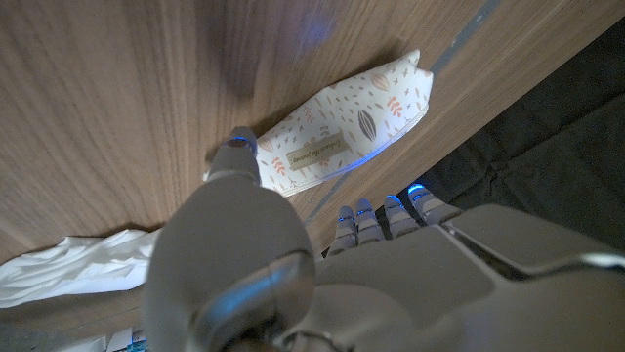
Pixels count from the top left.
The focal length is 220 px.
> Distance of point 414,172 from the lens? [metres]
0.466 m
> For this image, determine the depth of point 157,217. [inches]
9.8 in
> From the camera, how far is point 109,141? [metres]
0.153 m
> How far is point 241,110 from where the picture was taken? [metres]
0.173 m
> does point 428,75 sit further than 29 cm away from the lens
no
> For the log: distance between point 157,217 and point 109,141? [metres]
0.119 m
